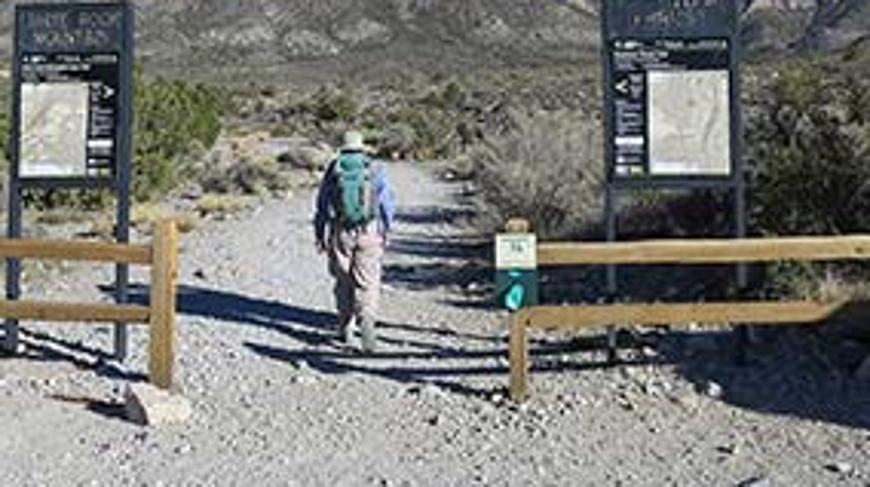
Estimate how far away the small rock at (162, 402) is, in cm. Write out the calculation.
Endpoints: (123, 392), (192, 415)
Actual size ~ 42.0 cm
Size in pixels = sqrt((192 - 123)**2 + (415 - 392)**2) = 73 px
Focal length ~ 1200 px
Distance = focal length * actual size / size in pixels = 1200 * 42.0 / 73 = 690.4 cm
